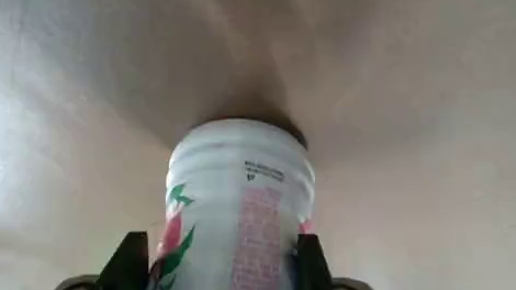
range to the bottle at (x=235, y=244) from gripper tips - 2.5 centimeters
